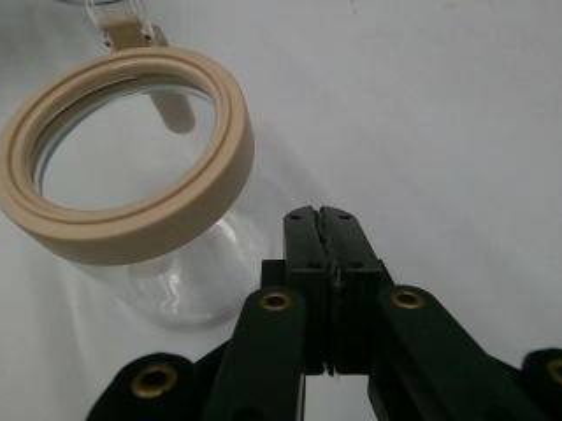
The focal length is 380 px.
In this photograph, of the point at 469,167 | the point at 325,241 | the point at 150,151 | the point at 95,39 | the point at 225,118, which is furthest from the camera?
the point at 95,39

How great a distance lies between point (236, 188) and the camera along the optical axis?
0.372 ft

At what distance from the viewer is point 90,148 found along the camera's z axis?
240mm

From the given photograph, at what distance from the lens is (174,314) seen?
0.588 feet

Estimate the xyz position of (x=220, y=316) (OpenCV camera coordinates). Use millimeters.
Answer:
(-28, 49, 177)

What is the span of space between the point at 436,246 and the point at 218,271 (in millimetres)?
107

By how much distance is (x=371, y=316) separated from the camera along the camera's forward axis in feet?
0.245

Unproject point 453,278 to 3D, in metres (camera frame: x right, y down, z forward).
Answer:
(0.081, 0.032, 0.177)

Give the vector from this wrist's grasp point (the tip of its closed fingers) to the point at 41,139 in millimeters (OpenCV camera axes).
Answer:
(-87, -29, 10)

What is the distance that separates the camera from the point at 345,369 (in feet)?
0.250

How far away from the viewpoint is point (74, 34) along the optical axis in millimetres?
302

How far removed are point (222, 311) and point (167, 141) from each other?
0.379 ft

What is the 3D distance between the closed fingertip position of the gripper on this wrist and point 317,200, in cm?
9.4

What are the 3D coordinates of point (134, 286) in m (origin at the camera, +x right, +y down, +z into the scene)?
(-0.072, 0.038, 0.188)

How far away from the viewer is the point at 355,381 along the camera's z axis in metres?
0.159

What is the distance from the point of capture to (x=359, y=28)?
0.278m

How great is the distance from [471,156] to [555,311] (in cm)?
8.8

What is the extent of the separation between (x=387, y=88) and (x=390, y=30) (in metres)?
0.061

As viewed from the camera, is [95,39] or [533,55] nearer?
[533,55]

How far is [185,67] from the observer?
12.7 centimetres

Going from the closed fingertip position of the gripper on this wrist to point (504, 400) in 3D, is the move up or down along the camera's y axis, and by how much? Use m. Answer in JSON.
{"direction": "down", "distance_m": 0.018}

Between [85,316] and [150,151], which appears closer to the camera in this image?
[85,316]

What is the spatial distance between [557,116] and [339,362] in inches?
8.87

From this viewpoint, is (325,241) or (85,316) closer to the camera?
(325,241)

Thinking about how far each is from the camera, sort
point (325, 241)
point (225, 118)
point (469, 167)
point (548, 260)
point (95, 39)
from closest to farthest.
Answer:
point (325, 241) → point (225, 118) → point (548, 260) → point (469, 167) → point (95, 39)

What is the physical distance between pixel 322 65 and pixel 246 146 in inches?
6.69

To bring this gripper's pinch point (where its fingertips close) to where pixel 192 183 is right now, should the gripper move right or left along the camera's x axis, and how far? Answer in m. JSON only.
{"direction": "left", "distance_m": 0.034}
